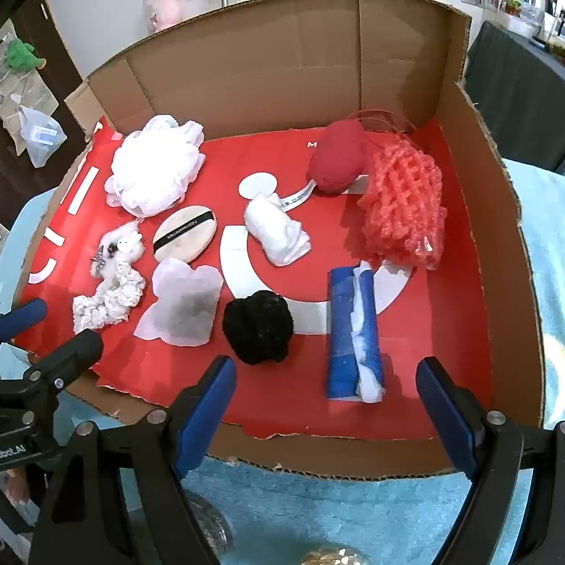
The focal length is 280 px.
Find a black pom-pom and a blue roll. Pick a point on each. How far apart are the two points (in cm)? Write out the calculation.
Black pom-pom: at (258, 325), depth ~ 13.3 cm
Blue roll: at (355, 376), depth ~ 13.6 cm
Difference in the image plane ~ 5.5 cm
Depth difference = 13.6 - 13.3 = 0.3 cm
Distance = sqrt(difference in the image plane**2 + depth difference**2) = sqrt(5.5**2 + 0.3**2) = 5.5 cm
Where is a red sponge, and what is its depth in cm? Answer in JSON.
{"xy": [338, 163], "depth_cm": 18.5}
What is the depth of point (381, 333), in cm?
15.8
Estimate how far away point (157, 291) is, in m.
0.16
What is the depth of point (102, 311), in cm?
15.6
